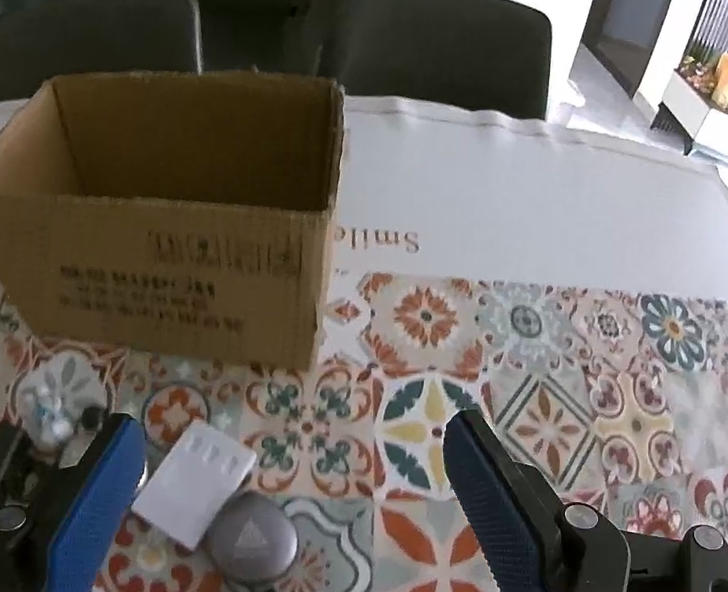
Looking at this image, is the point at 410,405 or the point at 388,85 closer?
the point at 410,405

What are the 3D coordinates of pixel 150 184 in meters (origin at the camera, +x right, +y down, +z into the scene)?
(-0.183, -0.098, 0.385)

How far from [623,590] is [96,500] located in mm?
96

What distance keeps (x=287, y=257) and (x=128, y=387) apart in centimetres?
17.3

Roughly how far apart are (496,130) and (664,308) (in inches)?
12.04

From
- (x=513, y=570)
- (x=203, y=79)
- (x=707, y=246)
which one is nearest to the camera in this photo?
(x=513, y=570)

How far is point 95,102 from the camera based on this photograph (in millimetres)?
316

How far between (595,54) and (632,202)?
329.4 centimetres

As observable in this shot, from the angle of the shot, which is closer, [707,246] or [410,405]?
[410,405]

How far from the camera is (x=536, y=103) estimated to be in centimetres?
73.9

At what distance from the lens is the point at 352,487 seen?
0.994ft

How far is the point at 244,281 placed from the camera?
263mm

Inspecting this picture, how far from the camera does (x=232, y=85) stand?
0.32 m

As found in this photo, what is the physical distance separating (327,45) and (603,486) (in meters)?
0.72

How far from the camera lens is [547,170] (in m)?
0.56

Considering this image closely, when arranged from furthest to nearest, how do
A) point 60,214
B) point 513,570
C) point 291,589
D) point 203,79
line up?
point 203,79, point 291,589, point 60,214, point 513,570

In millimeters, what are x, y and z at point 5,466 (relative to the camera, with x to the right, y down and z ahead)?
(-231, 115, 241)

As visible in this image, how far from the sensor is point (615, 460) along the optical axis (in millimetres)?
336

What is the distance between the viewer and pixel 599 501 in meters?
0.31

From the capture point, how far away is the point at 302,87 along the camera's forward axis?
31.7cm

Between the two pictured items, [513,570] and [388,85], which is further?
[388,85]

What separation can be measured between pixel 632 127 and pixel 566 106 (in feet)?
3.11

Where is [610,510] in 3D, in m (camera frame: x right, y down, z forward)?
(0.192, 0.160, 0.310)
